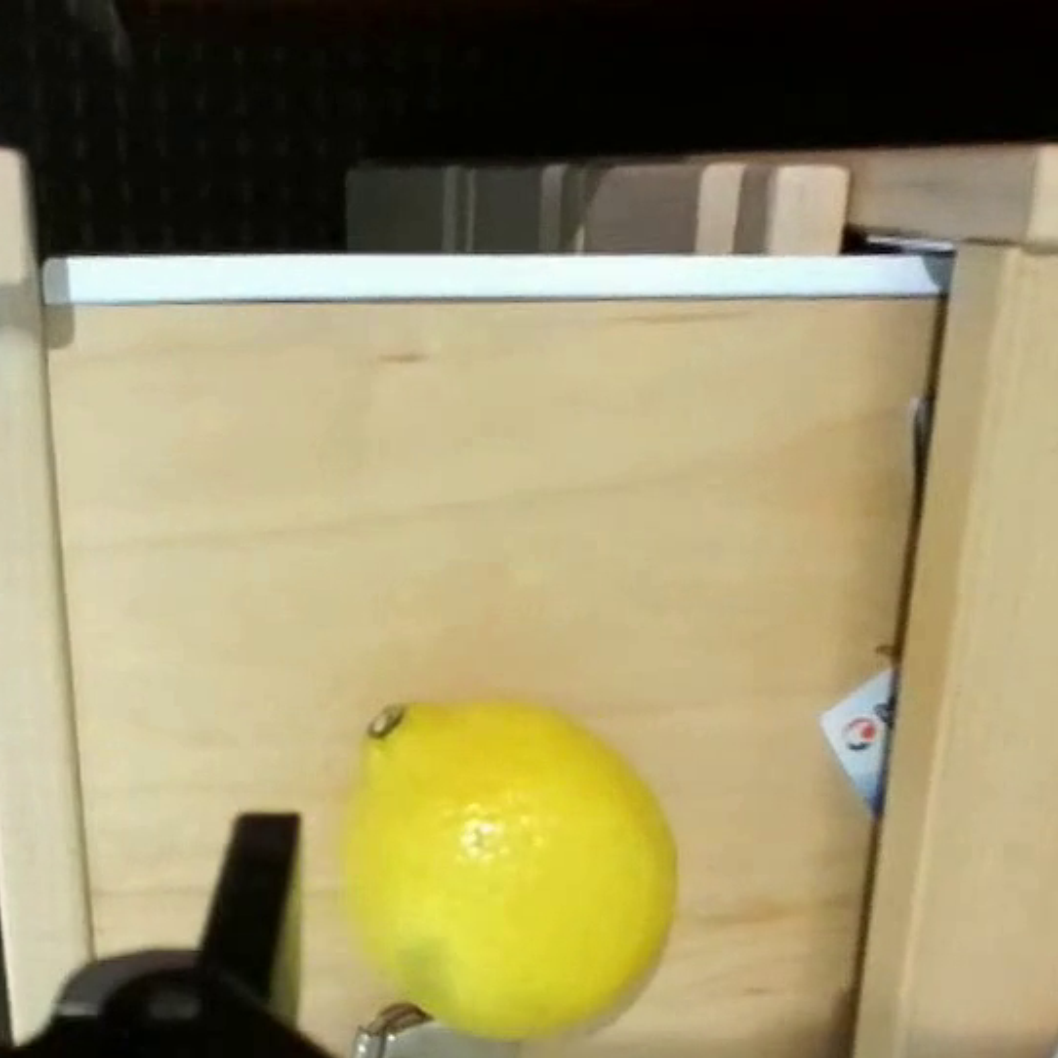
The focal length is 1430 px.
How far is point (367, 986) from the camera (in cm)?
35.2
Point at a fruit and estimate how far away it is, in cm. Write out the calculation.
Location: (510, 867)
Endpoints: (509, 701), (509, 1041)
Size in pixels = 1041 − 701 = 340 px
Actual size ≈ 7.3 cm
Distance = focal length × actual size ÷ size in pixels = 1430 × 7.3 ÷ 340 = 30.7 cm
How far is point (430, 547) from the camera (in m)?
0.319
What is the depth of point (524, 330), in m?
0.305
